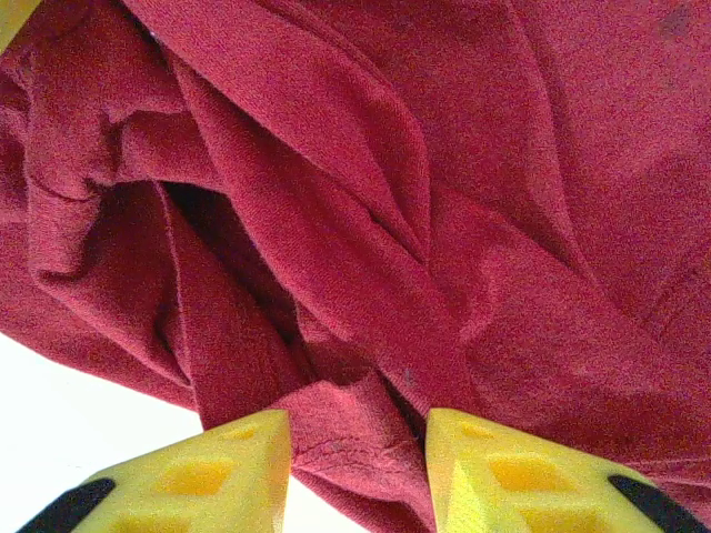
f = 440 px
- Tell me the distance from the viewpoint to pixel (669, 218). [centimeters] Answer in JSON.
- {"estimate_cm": 13.9}
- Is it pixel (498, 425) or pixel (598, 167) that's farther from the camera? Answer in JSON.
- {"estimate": "pixel (598, 167)"}
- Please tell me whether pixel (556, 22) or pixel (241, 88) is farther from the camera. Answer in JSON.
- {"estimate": "pixel (556, 22)"}
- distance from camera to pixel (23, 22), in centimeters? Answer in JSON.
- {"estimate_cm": 9.9}
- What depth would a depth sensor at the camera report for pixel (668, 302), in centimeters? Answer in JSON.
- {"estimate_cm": 14.5}
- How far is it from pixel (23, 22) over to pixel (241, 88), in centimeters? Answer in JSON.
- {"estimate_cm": 5.1}
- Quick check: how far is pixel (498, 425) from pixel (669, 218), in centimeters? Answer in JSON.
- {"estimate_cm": 10.6}
